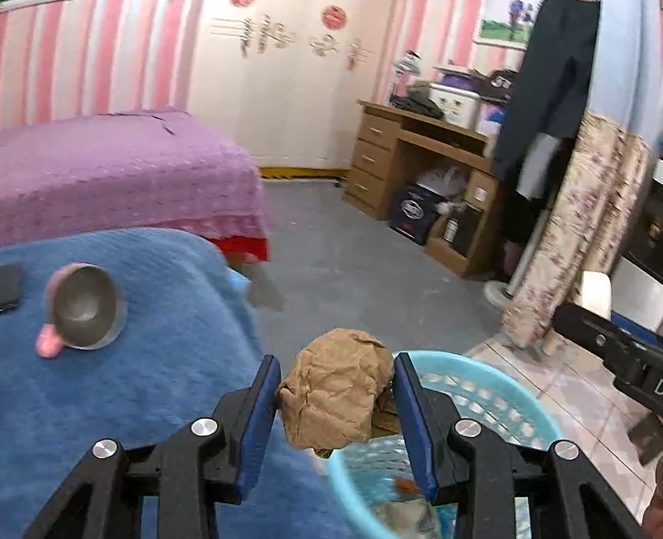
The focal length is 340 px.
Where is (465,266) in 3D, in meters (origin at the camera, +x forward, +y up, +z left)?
(1.669, 0.021, -0.693)

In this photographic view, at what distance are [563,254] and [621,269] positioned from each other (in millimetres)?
561

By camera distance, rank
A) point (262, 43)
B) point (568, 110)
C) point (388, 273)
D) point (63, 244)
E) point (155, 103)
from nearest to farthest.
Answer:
1. point (63, 244)
2. point (568, 110)
3. point (388, 273)
4. point (262, 43)
5. point (155, 103)

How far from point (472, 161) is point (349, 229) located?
793 millimetres

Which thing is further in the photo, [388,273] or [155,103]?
[155,103]

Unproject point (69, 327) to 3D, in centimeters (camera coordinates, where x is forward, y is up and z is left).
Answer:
(24.2, -5.1, 24.1)

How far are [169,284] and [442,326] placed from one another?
1.14 meters

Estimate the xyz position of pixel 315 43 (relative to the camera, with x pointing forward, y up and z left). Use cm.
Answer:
(217.6, 171.0, 12.6)

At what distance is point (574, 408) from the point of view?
37.56 inches

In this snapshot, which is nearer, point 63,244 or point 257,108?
point 63,244

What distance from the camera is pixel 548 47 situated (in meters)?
0.96

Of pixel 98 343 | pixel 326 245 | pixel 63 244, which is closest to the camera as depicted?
pixel 98 343

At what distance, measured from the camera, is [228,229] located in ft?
3.54

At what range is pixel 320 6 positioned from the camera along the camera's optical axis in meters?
2.01

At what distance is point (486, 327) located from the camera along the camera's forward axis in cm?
133.8

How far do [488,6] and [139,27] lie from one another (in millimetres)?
2587

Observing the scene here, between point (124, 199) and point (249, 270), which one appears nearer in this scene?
point (124, 199)

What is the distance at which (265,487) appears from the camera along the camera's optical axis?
19.5cm

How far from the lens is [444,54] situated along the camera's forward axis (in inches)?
81.18

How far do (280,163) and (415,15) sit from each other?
170.2 cm

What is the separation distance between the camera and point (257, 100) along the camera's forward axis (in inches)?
86.50

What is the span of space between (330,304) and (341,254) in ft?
1.43

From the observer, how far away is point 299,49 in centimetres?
214.2
